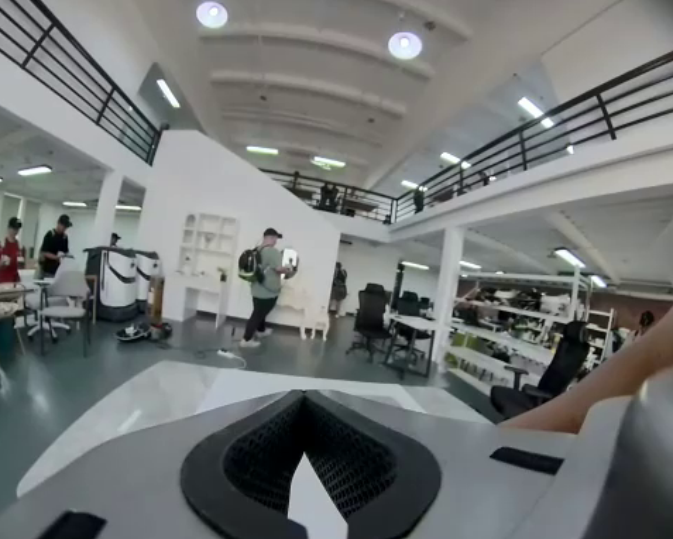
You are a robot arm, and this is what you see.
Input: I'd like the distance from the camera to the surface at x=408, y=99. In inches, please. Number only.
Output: 191.1
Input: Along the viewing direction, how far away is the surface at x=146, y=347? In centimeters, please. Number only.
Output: 164.3
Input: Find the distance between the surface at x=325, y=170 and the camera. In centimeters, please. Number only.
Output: 828.9
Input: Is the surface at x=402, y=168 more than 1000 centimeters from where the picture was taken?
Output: no
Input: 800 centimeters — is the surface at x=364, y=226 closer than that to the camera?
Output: yes
